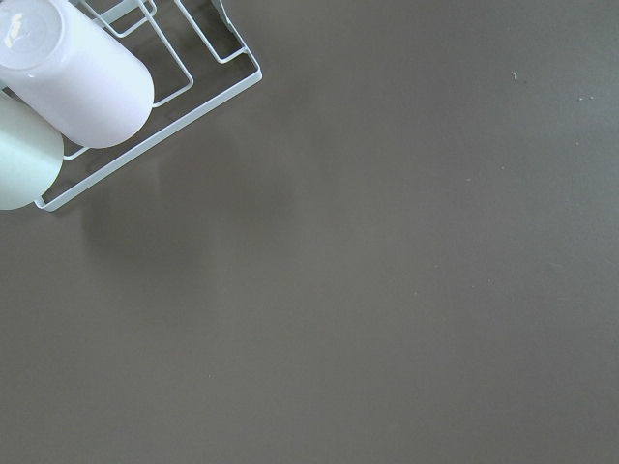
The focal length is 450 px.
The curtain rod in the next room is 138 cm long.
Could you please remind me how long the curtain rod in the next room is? The curtain rod in the next room is 138 cm long.
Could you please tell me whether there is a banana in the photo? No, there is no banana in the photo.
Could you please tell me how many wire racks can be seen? There is one wire rack in view.
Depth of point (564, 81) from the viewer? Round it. approx. 16 in
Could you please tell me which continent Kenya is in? Kenya is in Africa.
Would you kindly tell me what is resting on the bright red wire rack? The wire rack is actually white, and it has pale cups resting on it.
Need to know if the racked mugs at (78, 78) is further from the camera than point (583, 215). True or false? false
